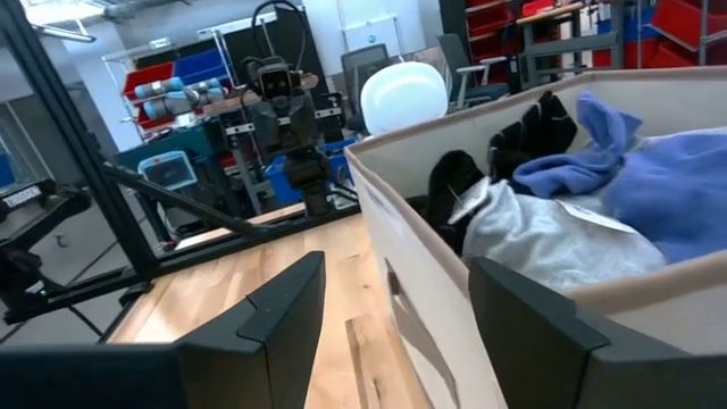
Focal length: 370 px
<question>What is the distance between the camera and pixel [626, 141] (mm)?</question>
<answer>The camera is 258 mm from pixel [626, 141].</answer>
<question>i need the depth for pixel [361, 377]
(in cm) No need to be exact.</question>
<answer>Estimated at 36 cm.</answer>
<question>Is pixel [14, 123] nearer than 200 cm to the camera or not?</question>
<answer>No</answer>
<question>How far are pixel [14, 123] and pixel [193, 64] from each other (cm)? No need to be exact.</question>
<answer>Around 190 cm.</answer>
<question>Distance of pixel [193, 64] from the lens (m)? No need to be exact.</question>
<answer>It's 3.32 m away.</answer>
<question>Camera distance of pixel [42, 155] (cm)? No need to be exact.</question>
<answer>I'd estimate 360 cm.</answer>
